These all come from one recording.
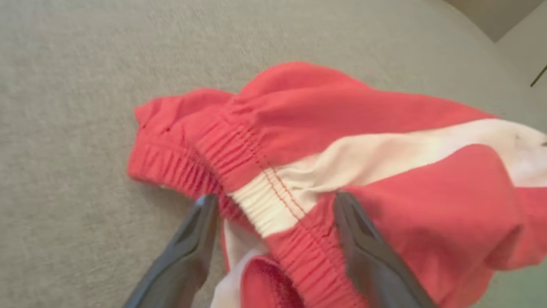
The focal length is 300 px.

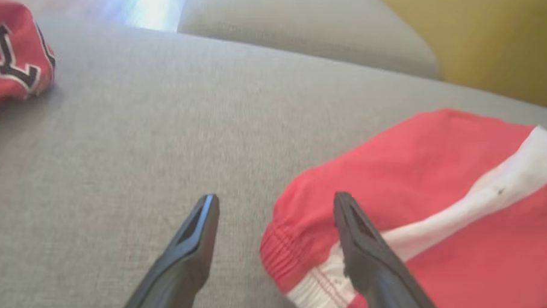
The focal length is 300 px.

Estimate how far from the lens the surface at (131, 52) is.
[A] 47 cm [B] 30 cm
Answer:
[B]
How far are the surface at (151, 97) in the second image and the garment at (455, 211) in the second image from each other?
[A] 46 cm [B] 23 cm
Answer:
[B]
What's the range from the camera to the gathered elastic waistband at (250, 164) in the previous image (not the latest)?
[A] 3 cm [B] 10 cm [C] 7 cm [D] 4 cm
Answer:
[B]
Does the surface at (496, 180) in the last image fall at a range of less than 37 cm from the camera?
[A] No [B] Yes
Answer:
[B]
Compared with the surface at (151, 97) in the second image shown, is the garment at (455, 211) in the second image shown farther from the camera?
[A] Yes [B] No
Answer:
[B]
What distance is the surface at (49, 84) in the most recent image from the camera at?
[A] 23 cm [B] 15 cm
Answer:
[A]
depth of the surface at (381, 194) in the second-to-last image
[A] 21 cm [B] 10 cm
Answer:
[B]
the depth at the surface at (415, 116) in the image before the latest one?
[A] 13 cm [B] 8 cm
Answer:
[A]
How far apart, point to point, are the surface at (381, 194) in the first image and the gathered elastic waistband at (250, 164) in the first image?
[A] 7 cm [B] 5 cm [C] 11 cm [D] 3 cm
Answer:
[B]
